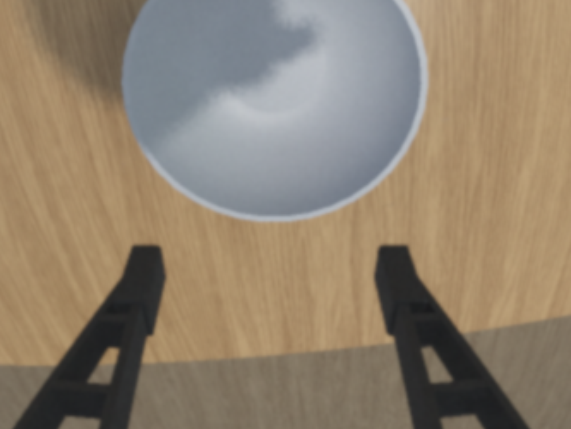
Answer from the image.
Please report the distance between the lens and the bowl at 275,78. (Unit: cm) around 25.5 centimetres
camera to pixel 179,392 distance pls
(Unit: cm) around 174.0 centimetres
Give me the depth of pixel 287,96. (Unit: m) around 0.260 metres
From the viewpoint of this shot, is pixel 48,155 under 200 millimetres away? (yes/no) no
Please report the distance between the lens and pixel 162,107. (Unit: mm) around 240 millimetres
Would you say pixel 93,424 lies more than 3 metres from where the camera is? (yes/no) no
